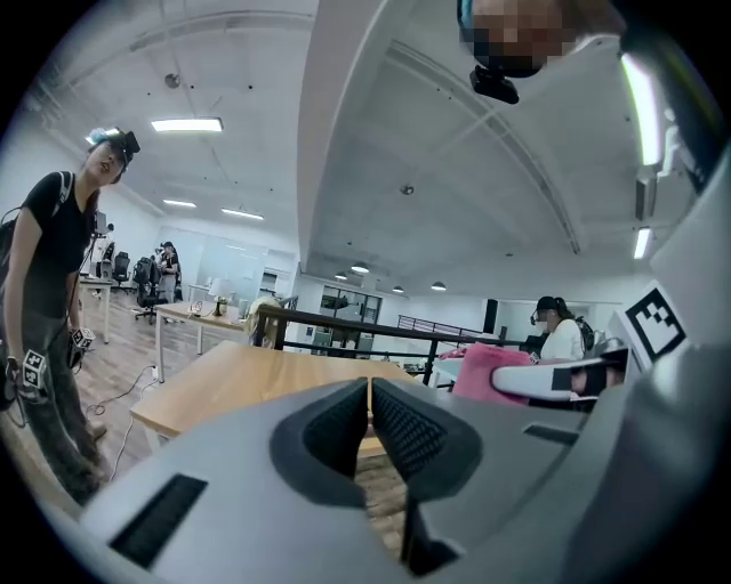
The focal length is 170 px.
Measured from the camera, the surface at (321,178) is 1.38 m away.
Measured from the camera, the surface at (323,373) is 0.84 m away.
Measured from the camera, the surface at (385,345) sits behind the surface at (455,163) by 5.14 m.
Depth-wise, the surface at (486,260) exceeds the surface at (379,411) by 4.41 m.
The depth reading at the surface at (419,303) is 7.14 m.
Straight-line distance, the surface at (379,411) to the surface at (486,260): 5.79 m.
